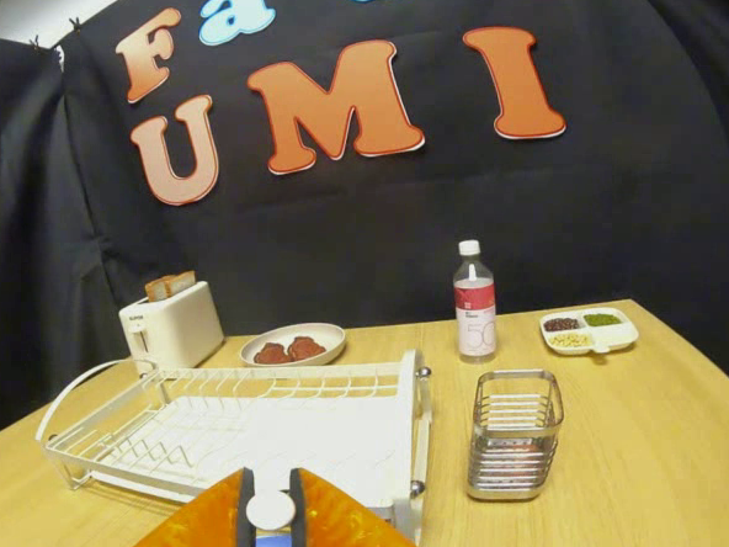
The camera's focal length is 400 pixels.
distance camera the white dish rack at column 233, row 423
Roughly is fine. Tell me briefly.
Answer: It's about 45 centimetres away.
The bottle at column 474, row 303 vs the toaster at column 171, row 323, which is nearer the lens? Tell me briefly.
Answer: The bottle.
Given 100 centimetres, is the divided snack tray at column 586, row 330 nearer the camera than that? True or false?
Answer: True.
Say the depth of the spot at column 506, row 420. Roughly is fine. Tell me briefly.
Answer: Its depth is about 34 centimetres.
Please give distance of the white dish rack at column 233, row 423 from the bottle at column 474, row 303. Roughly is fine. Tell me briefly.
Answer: I'd say 36 centimetres.
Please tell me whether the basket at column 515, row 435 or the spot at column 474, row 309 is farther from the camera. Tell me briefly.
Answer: The more distant is the spot at column 474, row 309.
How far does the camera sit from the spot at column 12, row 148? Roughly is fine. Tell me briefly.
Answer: Close to 76 centimetres.
